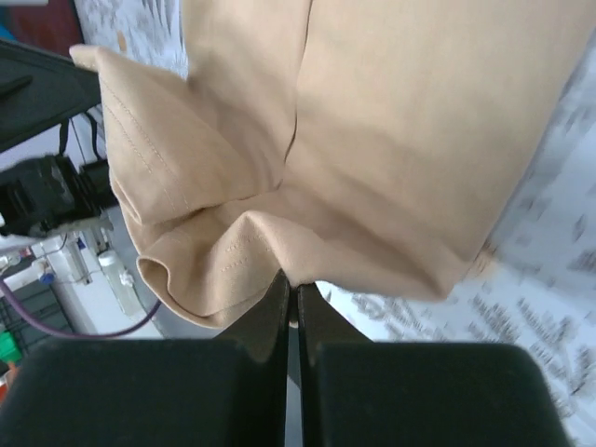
depth excess of pixel 394,239 over pixel 436,163 ... 1 inch
camera-nearest of pixel 366,201 and pixel 274,284 ... Pixel 274,284
measured distance pixel 449,336 to pixel 389,116 ... 5 inches
point-to-point distance pixel 366,201–pixel 394,239 ... 1 inch
pixel 274,284–pixel 39,224 distance ... 15 inches
farther of pixel 389,116 and pixel 449,336 ... Pixel 449,336
pixel 39,224 depth value ... 15 inches
